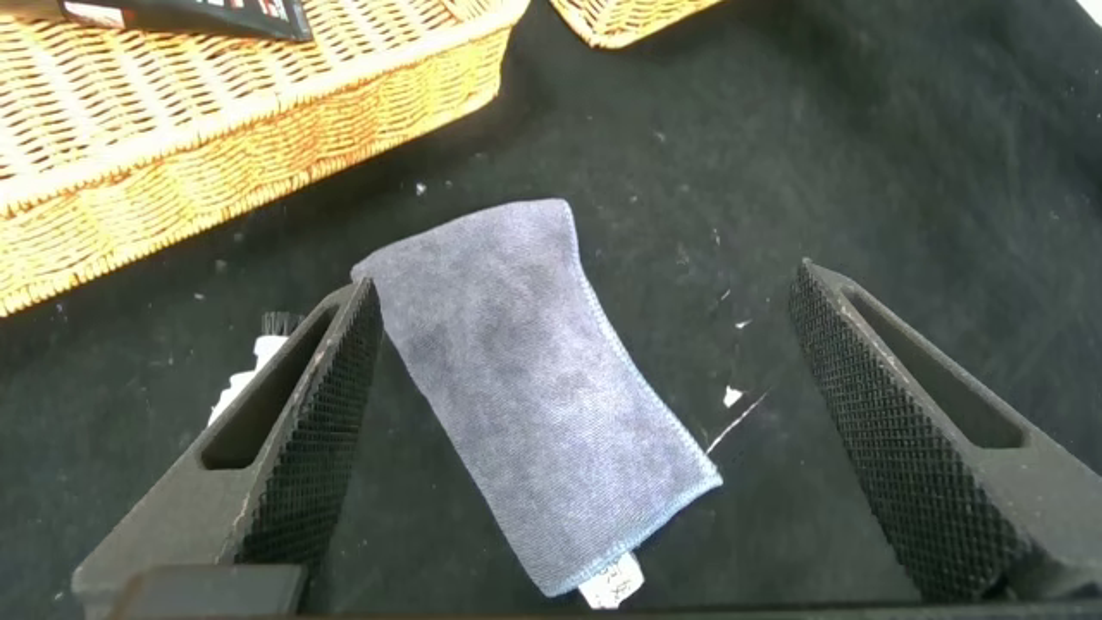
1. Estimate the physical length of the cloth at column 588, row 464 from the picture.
It's 6.6 inches long.
